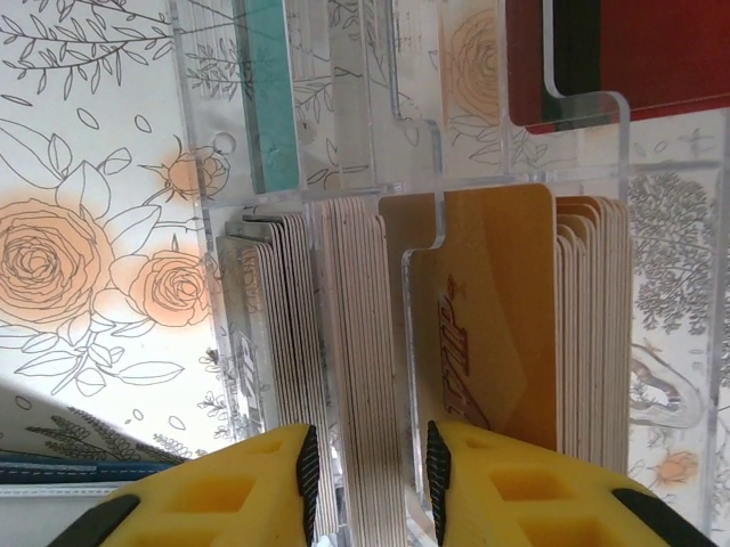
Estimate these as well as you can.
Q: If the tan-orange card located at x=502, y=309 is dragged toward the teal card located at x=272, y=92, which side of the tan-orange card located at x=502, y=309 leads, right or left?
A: left
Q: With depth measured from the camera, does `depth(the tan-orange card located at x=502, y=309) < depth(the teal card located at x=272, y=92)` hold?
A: yes
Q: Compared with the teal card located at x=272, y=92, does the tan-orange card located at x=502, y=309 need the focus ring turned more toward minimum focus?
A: yes
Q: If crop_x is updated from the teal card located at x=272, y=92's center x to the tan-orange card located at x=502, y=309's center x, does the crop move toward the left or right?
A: right
